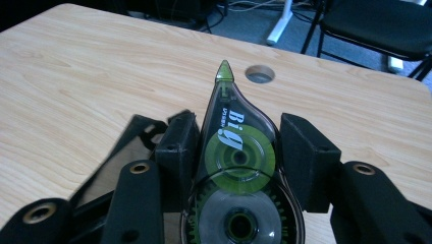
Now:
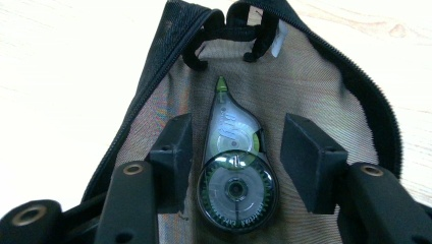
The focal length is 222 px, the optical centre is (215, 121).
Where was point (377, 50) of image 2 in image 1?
hidden
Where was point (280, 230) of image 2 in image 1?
out of view
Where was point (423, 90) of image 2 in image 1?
hidden
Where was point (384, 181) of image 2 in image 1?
on the gripper
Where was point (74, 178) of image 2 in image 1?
hidden
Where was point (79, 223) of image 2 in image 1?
on the gripper
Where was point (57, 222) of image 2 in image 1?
on the gripper
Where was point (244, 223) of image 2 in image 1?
out of view
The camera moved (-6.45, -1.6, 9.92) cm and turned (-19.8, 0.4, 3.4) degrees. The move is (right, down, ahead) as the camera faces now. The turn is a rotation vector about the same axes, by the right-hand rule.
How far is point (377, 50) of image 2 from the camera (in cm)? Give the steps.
Match in image 1: hidden, so can't triangulate
Depth by eye ≈ 17.4 cm
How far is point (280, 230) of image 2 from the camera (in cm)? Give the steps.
Match in image 1: out of view, so can't triangulate
Depth by eye ≈ 13.4 cm
